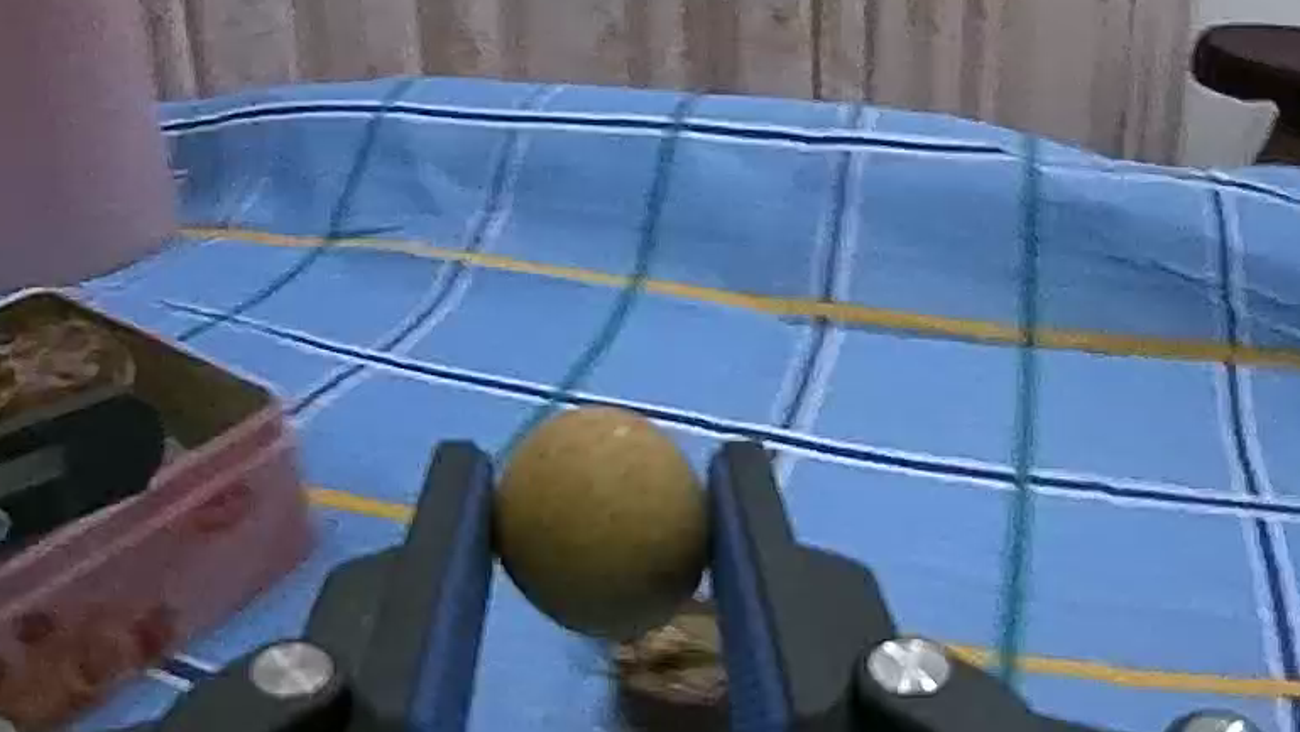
Let's figure out how wide the small greenish-brown fruit near column 597, row 524 is.
(A) 2.3 cm (B) 4.5 cm (C) 8.9 cm (D) 17.7 cm
A
Depth reading at the small greenish-brown fruit near column 597, row 524?
(A) 10.6 cm (B) 23.1 cm
A
